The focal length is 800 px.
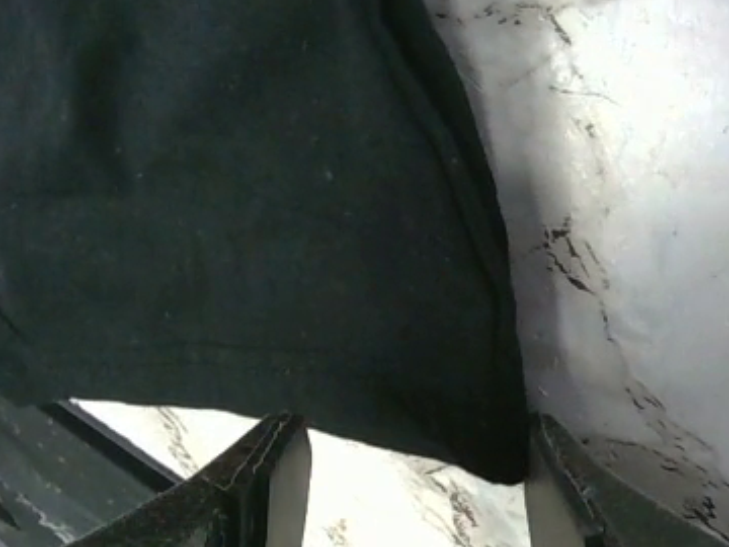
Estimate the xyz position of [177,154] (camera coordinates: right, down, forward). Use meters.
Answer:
(-0.039, -0.025, 0.177)

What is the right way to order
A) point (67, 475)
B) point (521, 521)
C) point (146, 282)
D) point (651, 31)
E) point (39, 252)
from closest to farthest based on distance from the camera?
point (651, 31) → point (521, 521) → point (146, 282) → point (39, 252) → point (67, 475)

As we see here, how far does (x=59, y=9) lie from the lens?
0.182 metres

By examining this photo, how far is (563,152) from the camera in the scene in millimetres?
122

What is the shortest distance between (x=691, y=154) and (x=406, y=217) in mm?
51

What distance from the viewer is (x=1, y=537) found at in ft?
1.395

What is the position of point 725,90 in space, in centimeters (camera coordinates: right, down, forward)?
(4.8, -2.4, 10.2)

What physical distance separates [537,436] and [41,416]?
0.257m

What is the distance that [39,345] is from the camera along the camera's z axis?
0.246m

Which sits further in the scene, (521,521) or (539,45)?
(521,521)

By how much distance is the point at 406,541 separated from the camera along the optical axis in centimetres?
19.0

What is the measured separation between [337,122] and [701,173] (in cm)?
6.4

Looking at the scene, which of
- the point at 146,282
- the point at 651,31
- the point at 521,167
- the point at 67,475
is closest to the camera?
the point at 651,31

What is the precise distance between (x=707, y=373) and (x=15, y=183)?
0.602ft

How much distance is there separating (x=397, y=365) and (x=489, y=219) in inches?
1.50

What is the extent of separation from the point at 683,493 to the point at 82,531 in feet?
0.930

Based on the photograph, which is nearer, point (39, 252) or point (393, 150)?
point (393, 150)

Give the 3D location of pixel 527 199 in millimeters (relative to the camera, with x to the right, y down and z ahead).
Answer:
(27, -12, 130)

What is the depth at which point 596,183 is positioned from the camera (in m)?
0.121

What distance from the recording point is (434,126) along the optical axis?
0.428 ft

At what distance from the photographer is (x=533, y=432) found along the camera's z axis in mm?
128

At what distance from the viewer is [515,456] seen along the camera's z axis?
5.83 inches
